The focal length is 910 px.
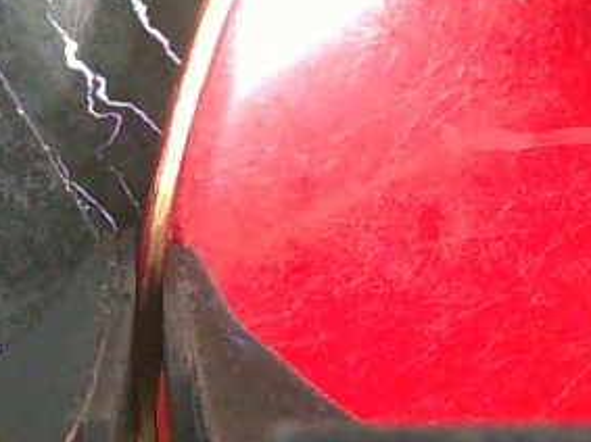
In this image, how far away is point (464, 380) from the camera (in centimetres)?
18.1

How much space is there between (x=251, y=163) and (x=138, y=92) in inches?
0.85

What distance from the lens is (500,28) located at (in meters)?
0.15

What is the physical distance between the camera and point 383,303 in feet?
0.55

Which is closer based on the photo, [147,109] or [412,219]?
[147,109]

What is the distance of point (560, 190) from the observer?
0.559 feet

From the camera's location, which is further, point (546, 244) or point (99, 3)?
point (546, 244)

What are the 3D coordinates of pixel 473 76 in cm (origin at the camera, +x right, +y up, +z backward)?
(2.9, 2.4, -15.4)

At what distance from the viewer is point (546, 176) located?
16.8cm

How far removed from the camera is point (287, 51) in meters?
0.14

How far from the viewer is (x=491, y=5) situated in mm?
150

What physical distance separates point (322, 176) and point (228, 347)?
0.06 metres

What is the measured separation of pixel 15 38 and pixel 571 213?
104 millimetres

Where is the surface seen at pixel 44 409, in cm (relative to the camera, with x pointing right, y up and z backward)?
(-2.2, -1.7, -7.8)

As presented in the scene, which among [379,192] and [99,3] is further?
[379,192]

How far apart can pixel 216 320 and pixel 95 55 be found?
0.05 metres

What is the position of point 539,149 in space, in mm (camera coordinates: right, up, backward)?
(42, 13, -165)

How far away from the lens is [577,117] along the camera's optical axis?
16.5cm

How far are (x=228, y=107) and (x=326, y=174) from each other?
0.85 inches

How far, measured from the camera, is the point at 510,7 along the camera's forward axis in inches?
5.97

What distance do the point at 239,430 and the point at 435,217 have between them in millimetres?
94
